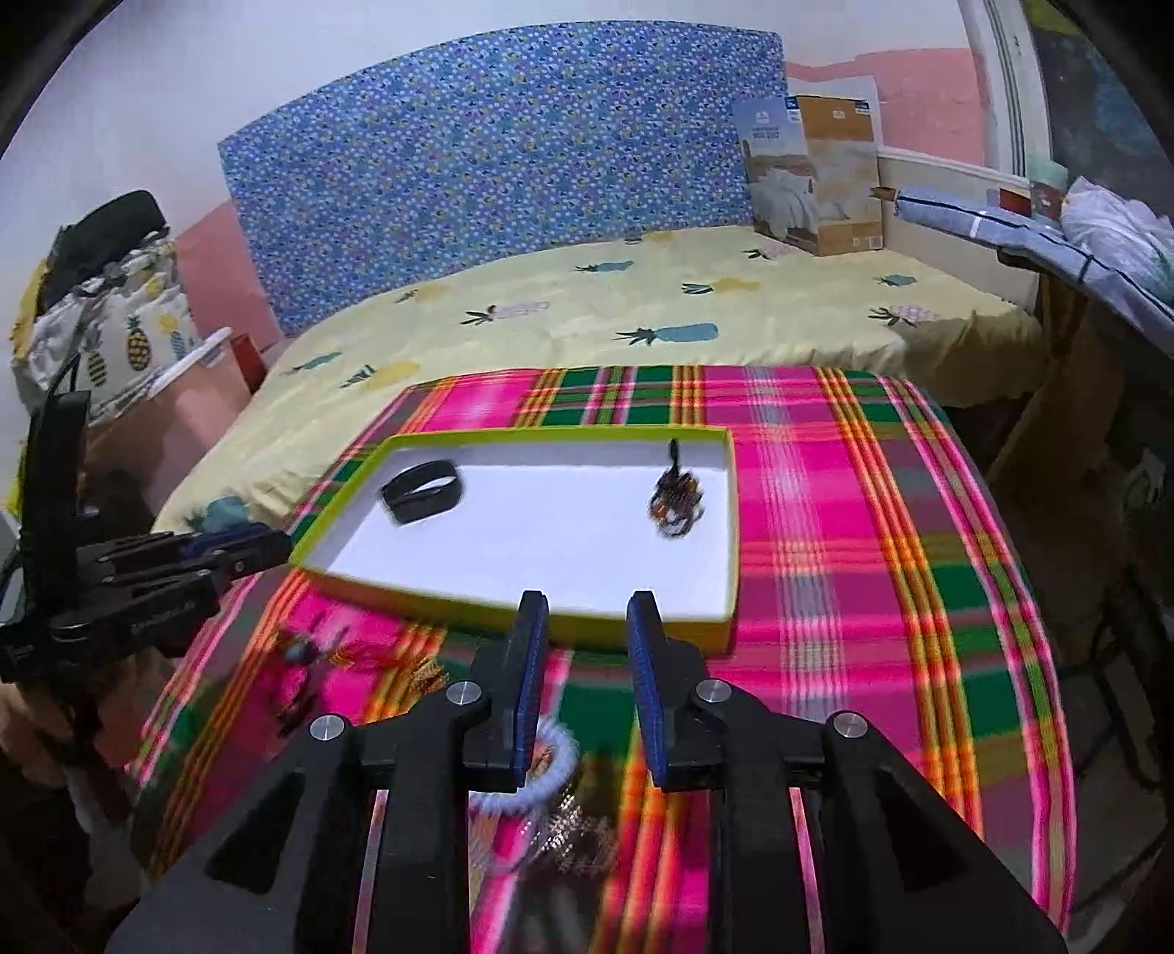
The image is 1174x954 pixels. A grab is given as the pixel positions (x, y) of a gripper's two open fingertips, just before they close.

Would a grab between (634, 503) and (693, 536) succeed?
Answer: No

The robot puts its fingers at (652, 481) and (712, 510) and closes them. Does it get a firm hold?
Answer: Yes

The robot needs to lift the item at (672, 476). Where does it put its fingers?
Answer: [[633, 497], [724, 491]]

